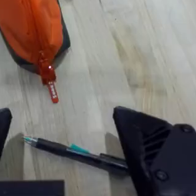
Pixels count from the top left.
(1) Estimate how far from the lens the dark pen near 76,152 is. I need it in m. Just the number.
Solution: 0.251
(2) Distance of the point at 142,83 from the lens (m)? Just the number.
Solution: 0.305
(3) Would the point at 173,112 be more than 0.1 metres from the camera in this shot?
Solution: Yes
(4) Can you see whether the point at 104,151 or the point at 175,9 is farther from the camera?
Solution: point at 175,9
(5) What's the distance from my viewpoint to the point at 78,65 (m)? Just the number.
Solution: 0.297
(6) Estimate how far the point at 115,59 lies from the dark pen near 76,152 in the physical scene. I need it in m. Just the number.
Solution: 0.135
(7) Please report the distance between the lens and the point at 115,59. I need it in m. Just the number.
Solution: 0.310
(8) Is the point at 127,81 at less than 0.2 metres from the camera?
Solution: No
